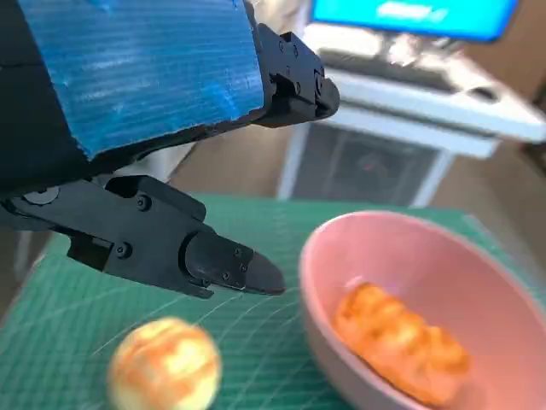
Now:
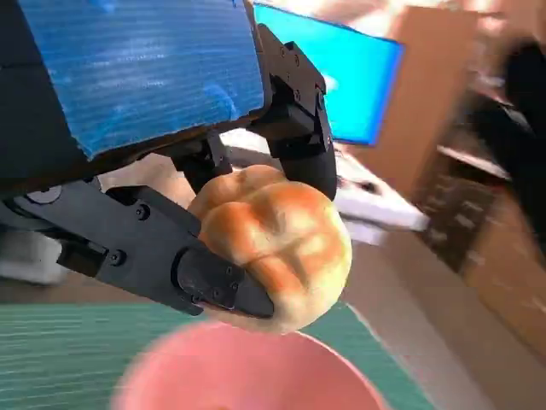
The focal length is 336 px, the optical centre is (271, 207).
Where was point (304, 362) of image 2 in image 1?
[441, 255]
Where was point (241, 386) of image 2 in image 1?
[378, 270]
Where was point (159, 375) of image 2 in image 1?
[319, 250]
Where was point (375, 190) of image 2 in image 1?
[495, 97]
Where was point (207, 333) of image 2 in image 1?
[353, 222]
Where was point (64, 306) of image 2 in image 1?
[210, 196]
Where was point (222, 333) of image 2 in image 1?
[365, 223]
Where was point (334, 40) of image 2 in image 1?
out of view
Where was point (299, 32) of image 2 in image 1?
out of view
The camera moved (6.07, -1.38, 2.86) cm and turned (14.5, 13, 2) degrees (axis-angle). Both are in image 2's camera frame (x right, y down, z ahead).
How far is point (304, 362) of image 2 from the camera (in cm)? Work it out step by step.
Same point in image 1: (441, 255)
Lens distortion: small
Without the rotation = (441, 255) rotated by (-14.5, -13, -2) degrees = (364, 334)
Parallax in x = 364 - 304 = 60 px
Pixels from centre = 364 - 271 = 93 px
Depth = (focal length × move right - pixels from centre × move ahead) / parallax = (336 × 6.07 - 93 × 2.86) / 60 = (2039.52 - 265.98) / 60 = 1773.54 / 60 = 29.6 cm
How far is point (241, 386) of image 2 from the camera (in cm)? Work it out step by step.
Same point in image 1: (378, 270)
Lens distortion: small
Without the rotation = (378, 270) rotated by (-14.5, -13, -2) degrees = (307, 357)
Parallax in x = 307 - 241 = 66 px
Pixels from centre = 307 - 271 = 36 px
Depth = (focal length × move right - pixels from centre × move ahead) / parallax = (336 × 6.07 - 36 × 2.86) / 66 = (2039.52 - 102.96) / 66 = 1936.56 / 66 = 29.3 cm
